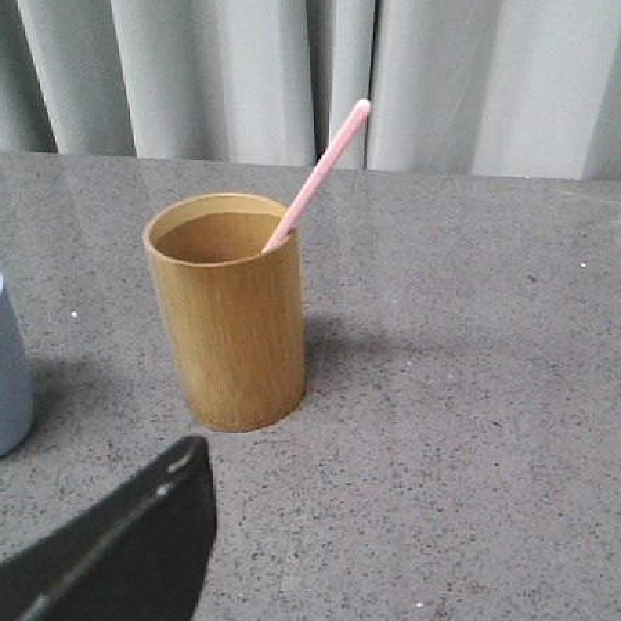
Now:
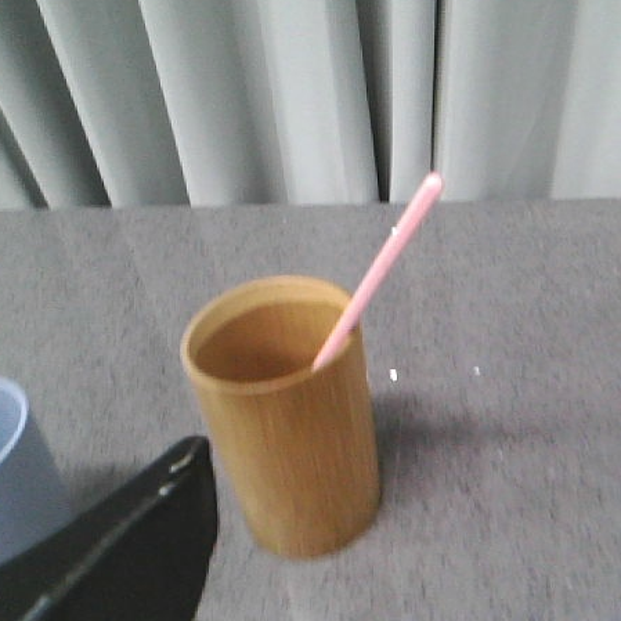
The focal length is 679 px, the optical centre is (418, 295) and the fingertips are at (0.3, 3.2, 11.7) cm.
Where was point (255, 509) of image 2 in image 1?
[197, 377]
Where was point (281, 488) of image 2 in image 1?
[222, 358]
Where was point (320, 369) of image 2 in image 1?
[262, 256]
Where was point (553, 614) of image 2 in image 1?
[441, 469]
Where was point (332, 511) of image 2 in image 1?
[264, 385]
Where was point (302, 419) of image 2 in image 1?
[245, 296]
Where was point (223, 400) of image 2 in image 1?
[179, 272]
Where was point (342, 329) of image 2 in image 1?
[281, 230]
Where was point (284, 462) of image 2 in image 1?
[226, 333]
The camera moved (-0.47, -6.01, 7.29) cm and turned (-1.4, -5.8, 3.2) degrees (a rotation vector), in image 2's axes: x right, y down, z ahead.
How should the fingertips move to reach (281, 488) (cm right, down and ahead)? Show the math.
Match in image 1: (222, 358)
Lens distortion: small
Corrected for the turn = (222, 358) rotated by (1.4, 5.8, -3.2) degrees = (298, 349)
Disparity in y = 349 − 488 = -139 px
Pixels from centre = 349 − 295 = 54 px
Depth = (focal length × move down − pixels from centre × move ahead) ÷ disparity = (679 × (-6.01) − 54 × 7.29) ÷ (-139) = (-4080.79 − 393.66) ÷ (-139) = -4474.45 ÷ (-139) = 32.2 cm
Right of the camera = (x − centre x) × depth ÷ focal length = (281 − 418) × 32.2 ÷ 679 = -6.5 cm
Down from the camera = (y − centre y) × depth ÷ focal length = (488 − 295) × 32.2 ÷ 679 = 9.2 cm
From the fingertips = (right, down, depth) − fingertips = (-6.5, 9.2, 32.2) − (0.3, 3.2, 11.7) = (-6.8, 6.0, 20.5) cm
Between the fingers? no
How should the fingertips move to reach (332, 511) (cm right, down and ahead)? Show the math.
Match in image 1: (264, 385)
Lens distortion: small
Corrected for the turn = (264, 385) rotated by (1.4, 5.8, -3.2) degrees = (340, 373)
Disparity in y = 373 − 511 = -138 px
Pixels from centre = 373 − 295 = 78 px
Depth = (focal length × move down − pixels from centre × move ahead) ÷ disparity = (679 × (-6.01) − 78 × 7.29) ÷ (-138) = (-4080.79 − 568.62) ÷ (-138) = -4649.41 ÷ (-138) = 33.7 cm
Right of the camera = (x − centre x) × depth ÷ focal length = (332 − 418) × 33.7 ÷ 679 = -4.3 cm
Down from the camera = (y − centre y) × depth ÷ focal length = (511 − 295) × 33.7 ÷ 679 = 10.7 cm
From the fingertips = (right, down, depth) − fingertips = (-4.3, 10.7, 33.7) − (0.3, 3.2, 11.7) = (-4.6, 7.5, 22.0) cm
Between the fingers? no
